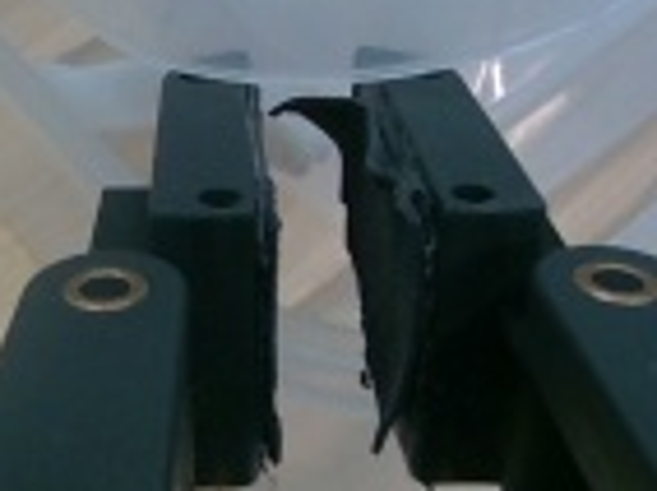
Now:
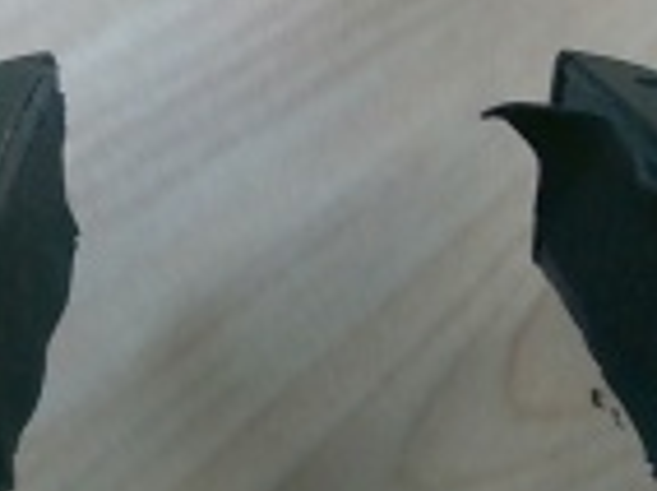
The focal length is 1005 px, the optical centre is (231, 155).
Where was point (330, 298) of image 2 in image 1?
out of view
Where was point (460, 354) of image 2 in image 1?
out of view
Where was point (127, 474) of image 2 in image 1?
out of view
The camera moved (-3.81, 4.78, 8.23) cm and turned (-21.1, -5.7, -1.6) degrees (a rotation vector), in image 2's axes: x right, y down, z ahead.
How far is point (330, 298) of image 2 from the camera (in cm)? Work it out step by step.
Match in image 1: out of view, so can't triangulate
Depth ≈ 12.4 cm
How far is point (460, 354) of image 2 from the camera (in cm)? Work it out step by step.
Match in image 1: out of view, so can't triangulate
Depth ≈ 11.9 cm
